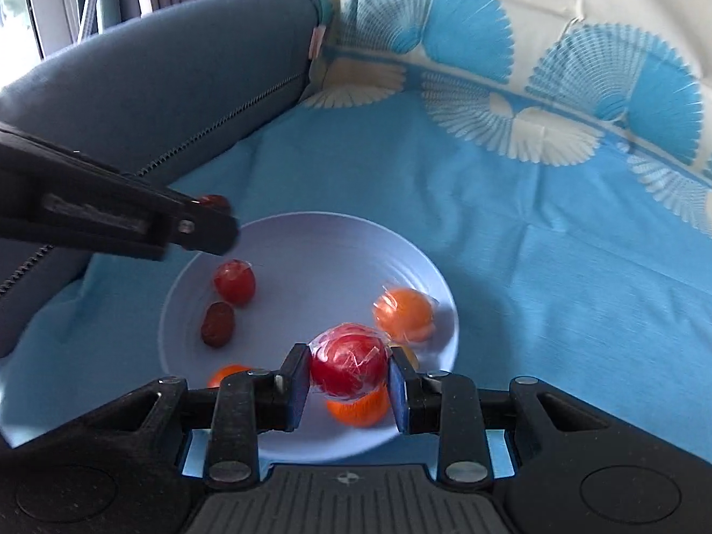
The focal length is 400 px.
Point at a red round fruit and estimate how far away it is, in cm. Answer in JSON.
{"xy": [235, 282], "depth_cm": 27.6}
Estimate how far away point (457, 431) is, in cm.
7.1
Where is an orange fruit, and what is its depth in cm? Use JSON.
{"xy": [366, 411], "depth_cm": 21.6}
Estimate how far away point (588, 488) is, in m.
0.047
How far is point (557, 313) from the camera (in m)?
0.288
